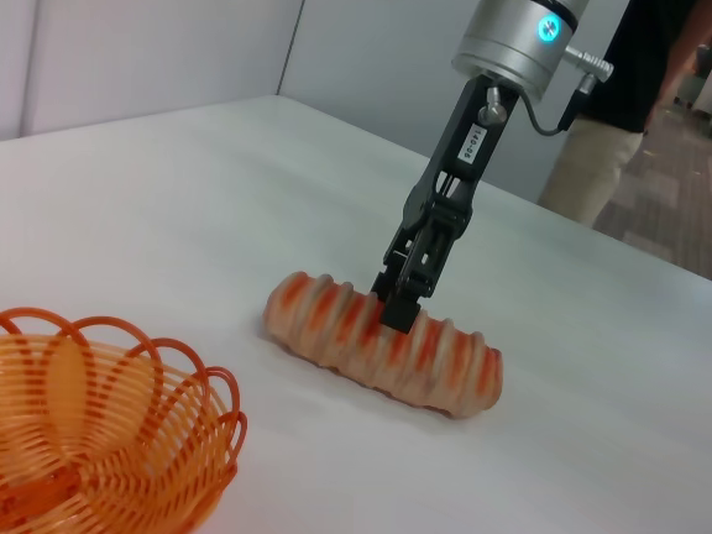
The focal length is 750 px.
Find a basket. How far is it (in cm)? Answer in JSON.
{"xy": [116, 440], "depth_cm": 29.7}
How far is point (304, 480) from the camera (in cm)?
34.0
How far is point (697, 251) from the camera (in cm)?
313.0
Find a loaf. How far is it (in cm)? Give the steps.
Location: (438, 366)
Edges: (267, 303), (501, 388)
Apparent span = √((501 − 267)² + (388 − 303)²) = 249 px
Real span ≈ 13.8 cm
Distance from the camera = focal length × real span / apparent span = 750 × 13.8 / 249 = 41.6 cm
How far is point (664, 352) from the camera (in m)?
0.586
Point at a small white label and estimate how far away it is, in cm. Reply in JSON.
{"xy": [476, 135], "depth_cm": 37.1}
